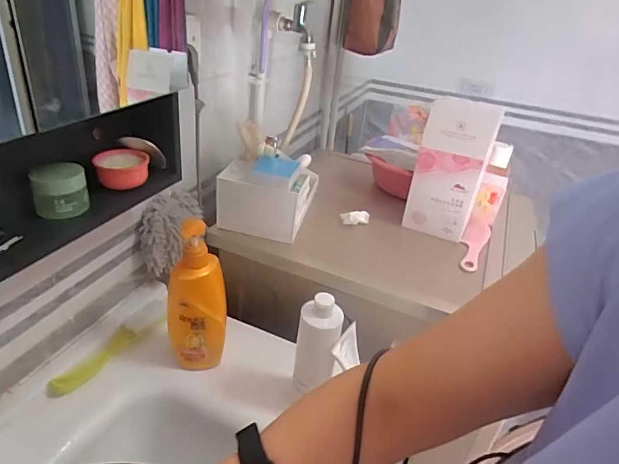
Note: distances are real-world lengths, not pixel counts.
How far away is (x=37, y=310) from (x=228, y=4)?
26.29 inches

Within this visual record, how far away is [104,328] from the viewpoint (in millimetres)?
754

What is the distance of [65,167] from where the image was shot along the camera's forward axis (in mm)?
541

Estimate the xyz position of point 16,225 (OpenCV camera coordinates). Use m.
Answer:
(-0.343, -0.008, 0.497)

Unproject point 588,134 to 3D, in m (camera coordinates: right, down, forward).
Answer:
(1.125, -0.396, 1.859)

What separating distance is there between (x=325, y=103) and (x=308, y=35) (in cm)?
55.4

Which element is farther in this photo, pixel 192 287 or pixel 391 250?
pixel 391 250

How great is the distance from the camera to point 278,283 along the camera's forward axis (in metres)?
0.848

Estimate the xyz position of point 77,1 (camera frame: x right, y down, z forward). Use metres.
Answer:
(-1.138, -1.132, 2.096)

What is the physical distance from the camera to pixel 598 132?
1.863 metres

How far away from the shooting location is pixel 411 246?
0.915 meters

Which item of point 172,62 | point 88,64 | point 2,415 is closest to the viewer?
point 2,415

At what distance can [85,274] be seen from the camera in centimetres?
68.6

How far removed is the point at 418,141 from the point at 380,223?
0.826 feet

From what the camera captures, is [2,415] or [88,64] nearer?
[2,415]

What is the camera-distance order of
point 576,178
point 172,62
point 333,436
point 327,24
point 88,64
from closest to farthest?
point 333,436 → point 172,62 → point 327,24 → point 576,178 → point 88,64

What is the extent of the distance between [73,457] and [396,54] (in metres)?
1.623

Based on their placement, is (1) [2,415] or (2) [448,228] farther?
(2) [448,228]

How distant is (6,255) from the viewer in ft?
1.511

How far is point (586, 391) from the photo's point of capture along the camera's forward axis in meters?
0.246

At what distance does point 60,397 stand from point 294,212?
0.476m

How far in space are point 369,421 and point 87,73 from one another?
7.731 ft

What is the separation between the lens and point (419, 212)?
92.5 centimetres
